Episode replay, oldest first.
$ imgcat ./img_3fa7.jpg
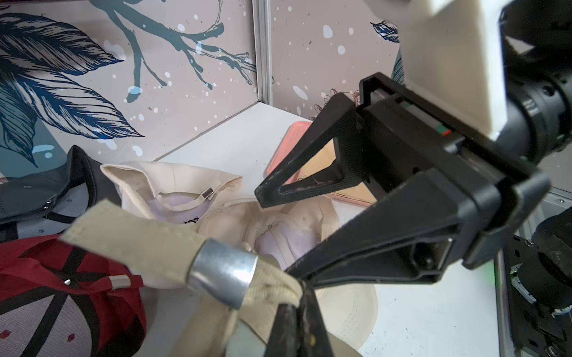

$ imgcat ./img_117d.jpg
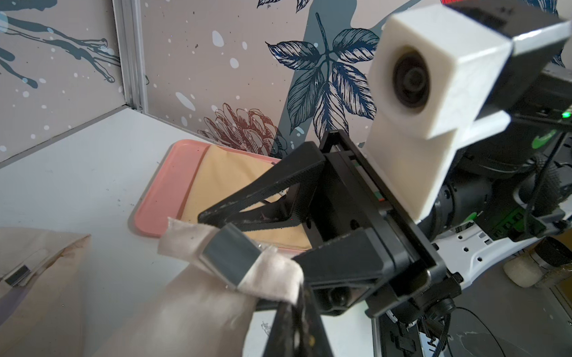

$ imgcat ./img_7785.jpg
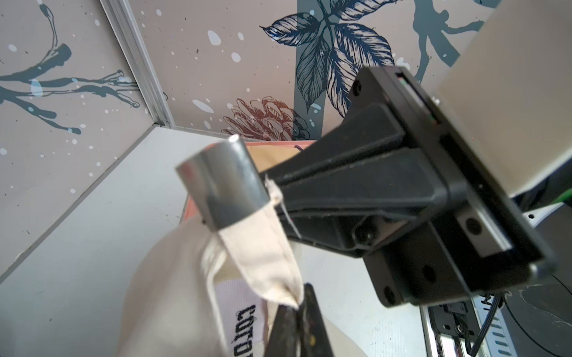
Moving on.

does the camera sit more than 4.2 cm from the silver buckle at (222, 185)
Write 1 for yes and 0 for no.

1

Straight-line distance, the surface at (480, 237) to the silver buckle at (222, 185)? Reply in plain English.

9.1 cm or so.

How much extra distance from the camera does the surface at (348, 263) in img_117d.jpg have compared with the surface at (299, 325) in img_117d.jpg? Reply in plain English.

The surface at (348, 263) in img_117d.jpg is 2.8 cm farther back.

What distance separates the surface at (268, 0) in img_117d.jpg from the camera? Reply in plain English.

Approximately 47.5 cm.

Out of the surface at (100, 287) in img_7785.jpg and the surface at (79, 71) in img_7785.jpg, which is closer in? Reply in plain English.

Should be the surface at (100, 287) in img_7785.jpg.

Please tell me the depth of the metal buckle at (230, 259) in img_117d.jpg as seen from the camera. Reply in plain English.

Estimated at 9.8 cm.

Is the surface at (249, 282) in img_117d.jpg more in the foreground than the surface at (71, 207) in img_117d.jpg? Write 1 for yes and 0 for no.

1

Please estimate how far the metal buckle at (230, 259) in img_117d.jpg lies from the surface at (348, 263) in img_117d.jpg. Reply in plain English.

They're about 5.2 cm apart.

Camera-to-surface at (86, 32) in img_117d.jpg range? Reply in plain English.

52.4 cm, roughly.

